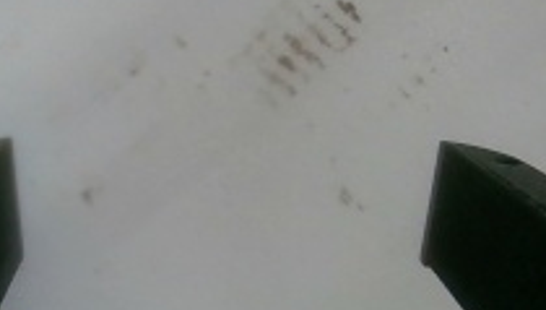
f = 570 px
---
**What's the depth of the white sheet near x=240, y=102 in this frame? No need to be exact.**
319 millimeters

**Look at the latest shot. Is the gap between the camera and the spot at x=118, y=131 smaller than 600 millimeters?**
Yes

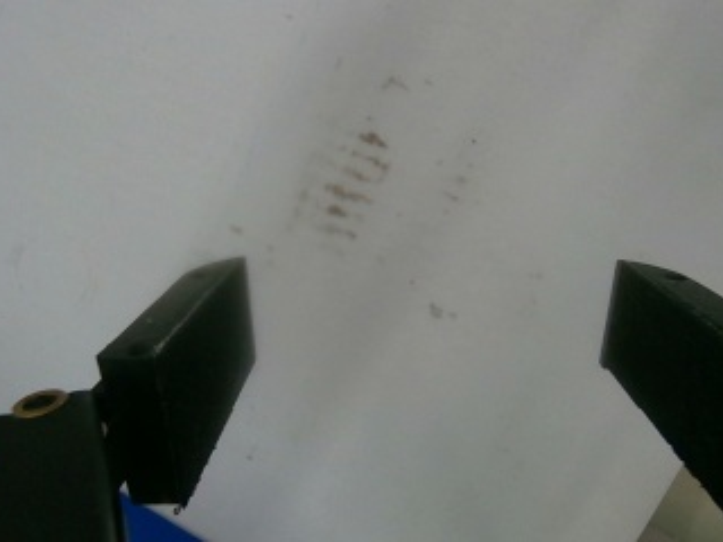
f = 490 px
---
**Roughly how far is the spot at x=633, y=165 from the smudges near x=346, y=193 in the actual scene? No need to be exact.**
158 millimeters

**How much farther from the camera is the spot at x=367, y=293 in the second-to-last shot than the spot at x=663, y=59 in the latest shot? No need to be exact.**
66 millimeters

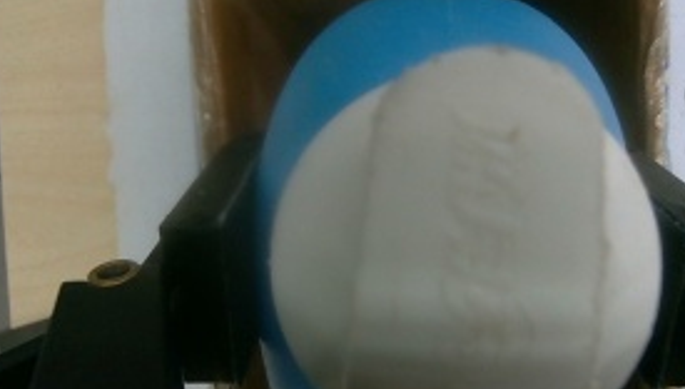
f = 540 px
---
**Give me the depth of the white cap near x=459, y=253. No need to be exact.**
60 millimeters

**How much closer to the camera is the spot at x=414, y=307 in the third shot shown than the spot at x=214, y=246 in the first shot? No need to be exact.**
254 millimeters

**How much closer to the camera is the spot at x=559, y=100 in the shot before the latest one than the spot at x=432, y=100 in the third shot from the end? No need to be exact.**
65 millimeters

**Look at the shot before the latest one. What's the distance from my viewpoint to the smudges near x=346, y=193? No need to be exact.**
281 millimeters

